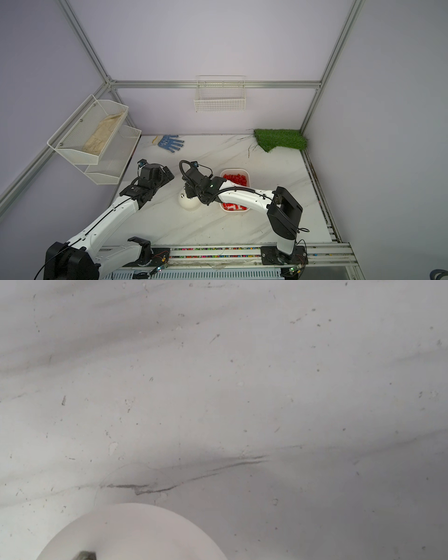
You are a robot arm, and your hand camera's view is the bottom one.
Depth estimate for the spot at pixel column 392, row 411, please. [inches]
10.1 in

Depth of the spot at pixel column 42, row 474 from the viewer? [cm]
25.0 cm

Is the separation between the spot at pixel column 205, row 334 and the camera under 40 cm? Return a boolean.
True

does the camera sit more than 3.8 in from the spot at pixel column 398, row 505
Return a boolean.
True

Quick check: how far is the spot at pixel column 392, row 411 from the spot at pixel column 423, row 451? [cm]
2.8 cm

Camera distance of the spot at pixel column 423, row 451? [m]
0.247 m

